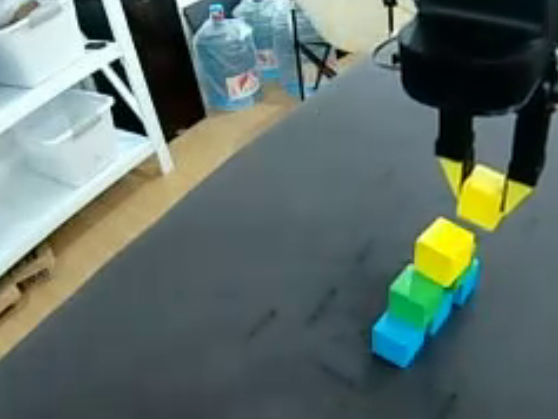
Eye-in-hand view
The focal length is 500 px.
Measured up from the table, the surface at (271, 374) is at 0 cm.
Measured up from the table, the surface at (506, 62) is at 23 cm.
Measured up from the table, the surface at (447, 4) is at 25 cm.
